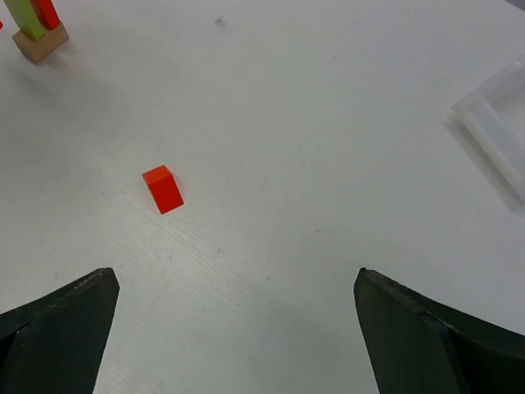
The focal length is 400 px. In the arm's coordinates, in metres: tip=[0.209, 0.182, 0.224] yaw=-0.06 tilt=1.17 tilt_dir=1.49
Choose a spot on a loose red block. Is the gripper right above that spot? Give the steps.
Loose red block: pixel (161, 189)
Going straight down, the gripper lands at: (221, 322)
Error right in the image ≈ -0.058 m
Error up in the image ≈ 0.123 m
Image right, in the arm's axes = (cos(yaw), sin(yaw)) = (cos(-0.06), sin(-0.06)) = (0.998, -0.060)
Image up, in the arm's axes = (-sin(yaw), cos(yaw)) = (0.060, 0.998)
Move = error right * image right + error up * image up = -0.058 * (0.998, -0.060) + 0.123 * (0.060, 0.998) = (-0.051, 0.126) m
Goal = tip + move = (0.209, 0.182) + (-0.051, 0.126) = (0.158, 0.308) m
Length of the move = sqrt((-0.051)^2 + 0.126^2) = 0.136 m
Lined up (within 0.02 m)? 0.136 >= 0.02, so no
